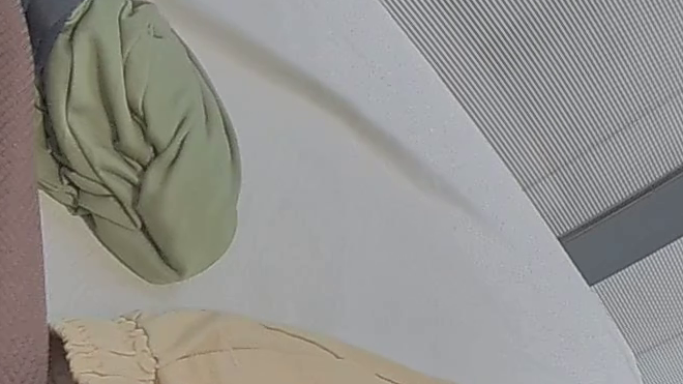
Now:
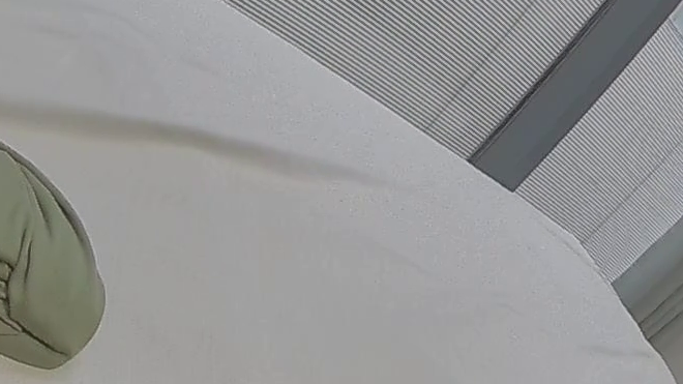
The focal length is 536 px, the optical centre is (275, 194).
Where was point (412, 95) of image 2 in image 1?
[524, 157]
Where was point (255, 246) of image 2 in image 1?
[374, 240]
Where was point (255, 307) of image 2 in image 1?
[364, 301]
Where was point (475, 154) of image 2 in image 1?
[564, 236]
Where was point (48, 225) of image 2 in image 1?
[207, 124]
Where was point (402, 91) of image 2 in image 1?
[516, 150]
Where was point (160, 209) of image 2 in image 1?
[297, 165]
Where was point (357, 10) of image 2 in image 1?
[501, 55]
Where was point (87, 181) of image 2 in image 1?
[235, 107]
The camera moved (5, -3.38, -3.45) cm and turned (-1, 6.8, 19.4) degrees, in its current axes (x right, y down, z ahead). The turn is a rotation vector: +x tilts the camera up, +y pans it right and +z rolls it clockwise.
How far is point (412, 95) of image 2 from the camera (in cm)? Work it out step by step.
Match in image 1: (524, 157)
Lens distortion: too large to triangulate
Estimated depth: about 141.0 cm
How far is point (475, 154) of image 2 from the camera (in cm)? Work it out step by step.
Match in image 1: (564, 236)
Lens distortion: too large to triangulate
Estimated depth: about 153.8 cm
